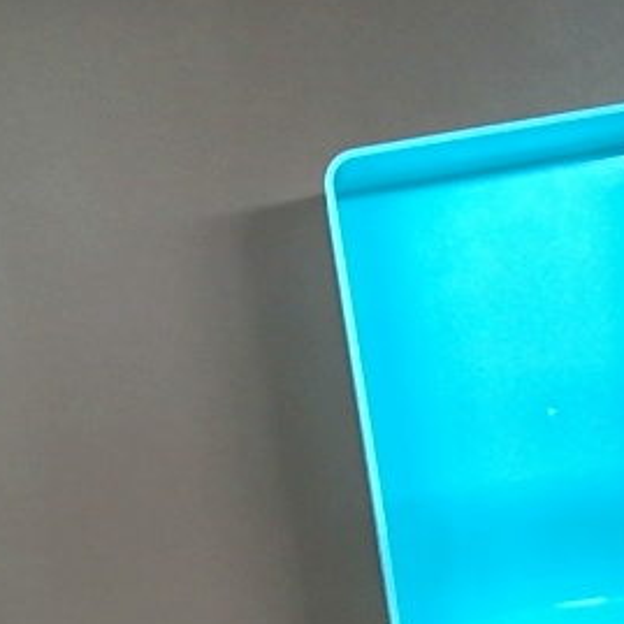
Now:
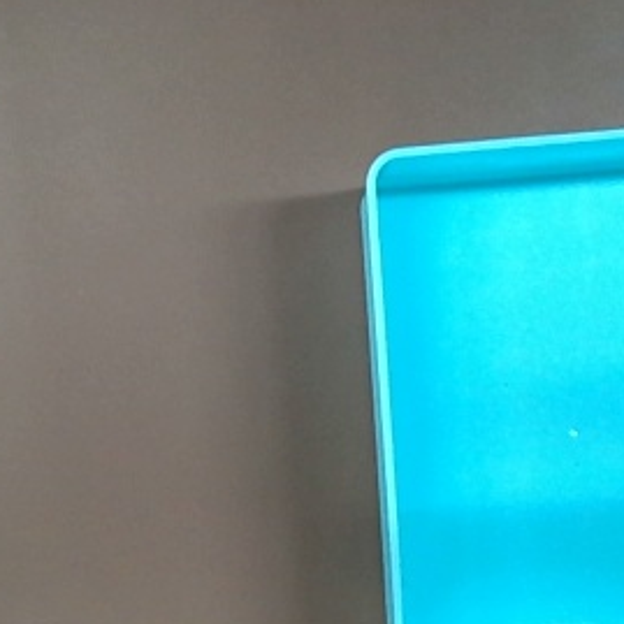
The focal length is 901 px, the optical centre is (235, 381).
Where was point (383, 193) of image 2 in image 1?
[343, 195]
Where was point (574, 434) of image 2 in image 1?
[552, 413]
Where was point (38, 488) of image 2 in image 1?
[38, 508]
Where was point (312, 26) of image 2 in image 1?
[264, 44]
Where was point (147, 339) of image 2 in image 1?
[132, 355]
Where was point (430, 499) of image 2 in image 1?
[418, 488]
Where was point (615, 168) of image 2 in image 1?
[566, 153]
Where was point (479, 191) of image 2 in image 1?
[438, 186]
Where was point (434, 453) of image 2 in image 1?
[419, 442]
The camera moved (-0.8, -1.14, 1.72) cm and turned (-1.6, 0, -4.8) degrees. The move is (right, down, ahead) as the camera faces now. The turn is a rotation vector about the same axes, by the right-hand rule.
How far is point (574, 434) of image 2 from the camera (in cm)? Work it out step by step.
Match in image 1: (552, 413)
Lens distortion: small
Corrected for the turn = (552, 413) rotated by (1.6, 0, 4.8) degrees = (549, 414)
Shift in x = 549 - 574 = -25 px
Pixels from centre = 549 - 235 = 314 px
Depth = (focal length * move right - pixels from centre * move ahead) / shift = (901 * (-0.8) - 314 * 1.72) / (-25) = (-720.8 - 540.08) / (-25) = -1260.88 / (-25) = 50.4 cm
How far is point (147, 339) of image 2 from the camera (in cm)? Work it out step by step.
Match in image 1: (132, 355)
Lens distortion: small
Corrected for the turn = (132, 355) rotated by (1.6, 0, 4.8) degrees = (135, 321)
Shift in y = 321 - 339 = -18 px
Pixels from centre = 321 - 381 = -60 px
Depth = (focal length * move down - pixels from centre * move ahead) / shift = (901 * (-1.14) - (-60) * 1.72) / (-18) = (-1027.14 - (-103.2)) / (-18) = -923.94 / (-18) = 51.3 cm
